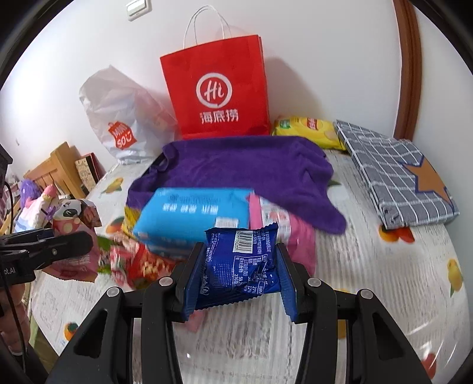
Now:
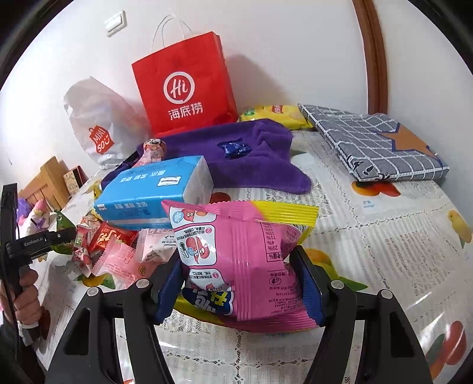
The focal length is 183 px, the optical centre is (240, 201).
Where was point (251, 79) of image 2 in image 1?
[286, 87]
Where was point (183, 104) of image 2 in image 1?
[217, 108]
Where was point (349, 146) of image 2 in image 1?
[381, 189]
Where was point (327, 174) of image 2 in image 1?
[359, 214]
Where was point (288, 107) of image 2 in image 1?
[322, 122]
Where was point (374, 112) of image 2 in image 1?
[401, 134]
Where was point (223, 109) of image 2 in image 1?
[261, 120]
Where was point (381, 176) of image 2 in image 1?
[404, 225]
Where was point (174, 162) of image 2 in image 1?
[225, 196]
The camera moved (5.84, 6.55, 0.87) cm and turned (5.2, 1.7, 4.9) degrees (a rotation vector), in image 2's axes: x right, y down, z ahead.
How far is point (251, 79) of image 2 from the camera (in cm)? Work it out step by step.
In image 1: (286, 87)
Lens distortion: too large to triangulate
Depth by eye ≈ 44.0 cm
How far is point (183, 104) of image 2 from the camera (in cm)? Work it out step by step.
In image 1: (217, 108)
Lens distortion: too large to triangulate
Depth by eye ≈ 38.1 cm
